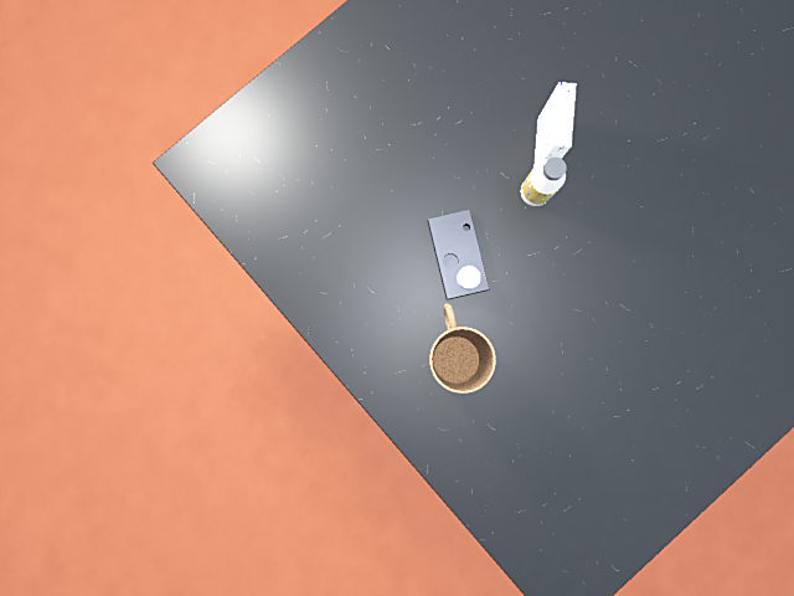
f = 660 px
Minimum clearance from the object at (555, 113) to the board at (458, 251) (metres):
0.120
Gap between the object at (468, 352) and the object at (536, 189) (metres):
0.207
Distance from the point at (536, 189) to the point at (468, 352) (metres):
0.263
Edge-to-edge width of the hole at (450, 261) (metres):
0.024
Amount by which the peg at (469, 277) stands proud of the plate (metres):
0.022
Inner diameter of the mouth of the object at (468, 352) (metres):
0.084
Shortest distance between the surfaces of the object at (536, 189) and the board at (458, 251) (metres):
0.087
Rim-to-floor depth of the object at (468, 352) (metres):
0.102
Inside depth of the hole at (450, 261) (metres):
0.007
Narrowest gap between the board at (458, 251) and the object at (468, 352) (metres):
0.023
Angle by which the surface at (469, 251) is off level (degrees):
0
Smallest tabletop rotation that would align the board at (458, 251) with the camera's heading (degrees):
12
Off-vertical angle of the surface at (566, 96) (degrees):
90
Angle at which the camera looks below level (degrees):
85
